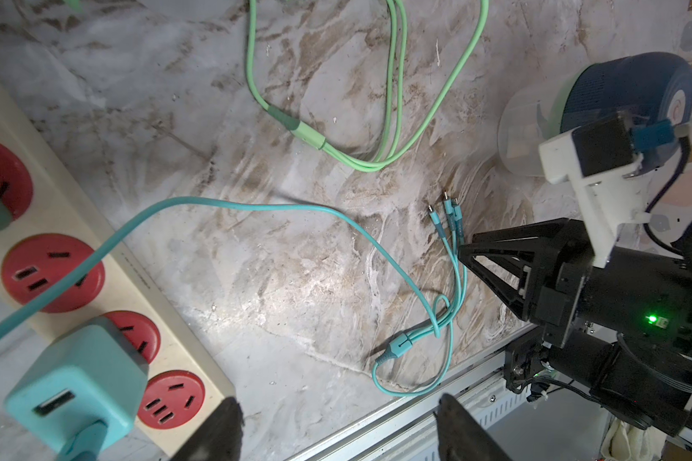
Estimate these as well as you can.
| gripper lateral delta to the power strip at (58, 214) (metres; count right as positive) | -0.13 |
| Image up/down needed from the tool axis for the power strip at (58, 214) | up |
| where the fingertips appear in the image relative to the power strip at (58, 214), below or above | below |
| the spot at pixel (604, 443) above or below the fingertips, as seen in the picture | below |
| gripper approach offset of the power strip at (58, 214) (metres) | 0.06 |
